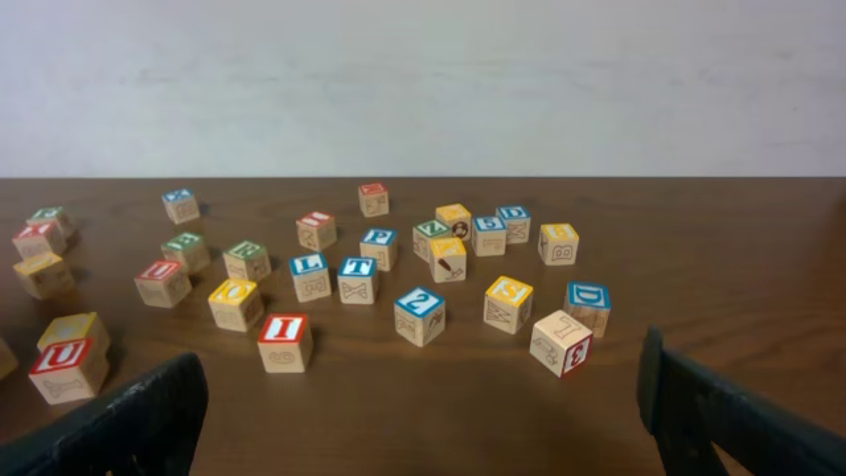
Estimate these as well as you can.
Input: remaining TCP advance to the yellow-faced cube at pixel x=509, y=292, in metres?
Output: 0.224 m
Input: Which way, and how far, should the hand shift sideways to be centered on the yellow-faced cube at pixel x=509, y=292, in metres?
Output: right by 0.071 m
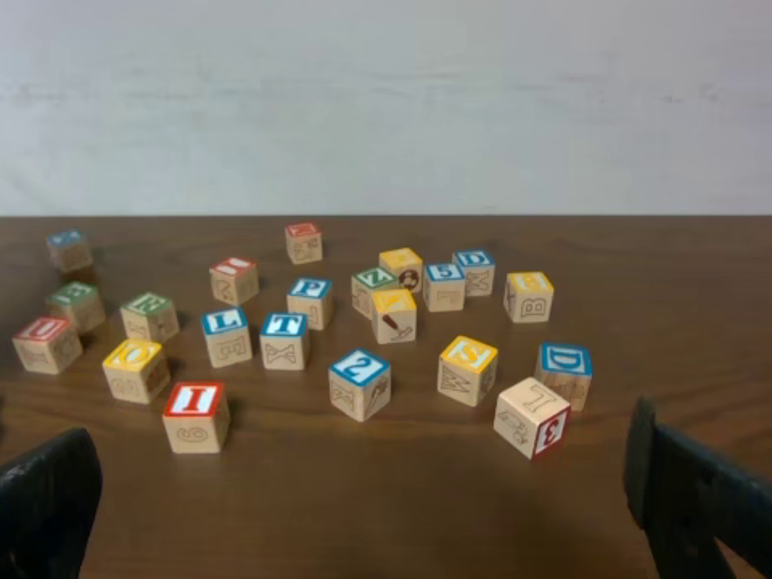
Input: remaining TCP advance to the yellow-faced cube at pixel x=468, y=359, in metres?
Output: 0.221 m
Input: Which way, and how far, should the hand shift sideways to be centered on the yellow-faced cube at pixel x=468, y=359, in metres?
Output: right by 0.071 m
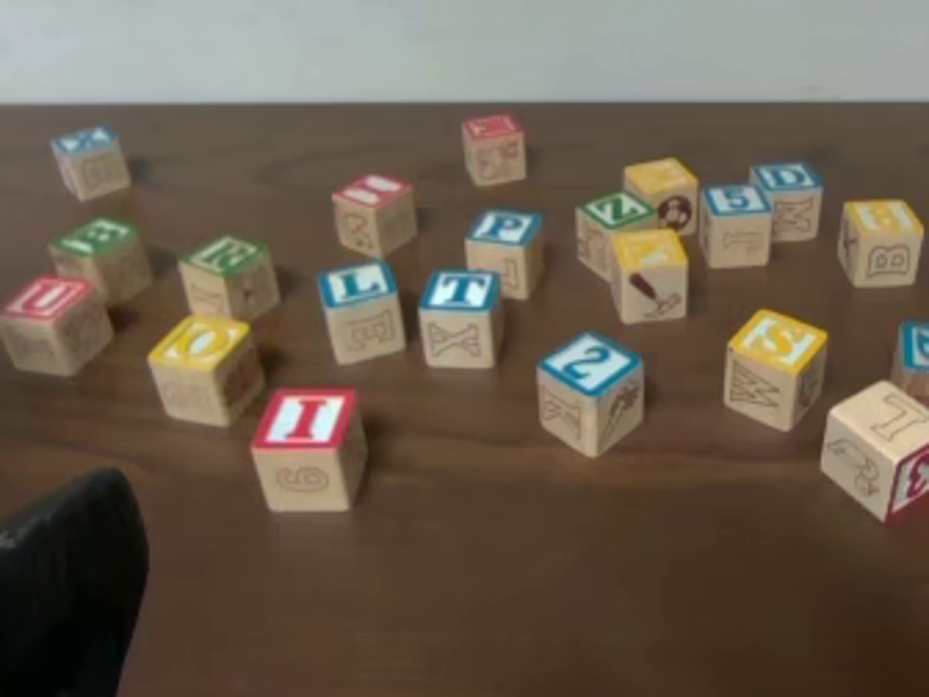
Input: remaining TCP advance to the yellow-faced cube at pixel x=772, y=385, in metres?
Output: 0.214 m
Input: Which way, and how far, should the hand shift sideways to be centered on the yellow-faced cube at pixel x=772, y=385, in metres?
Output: right by 0.069 m
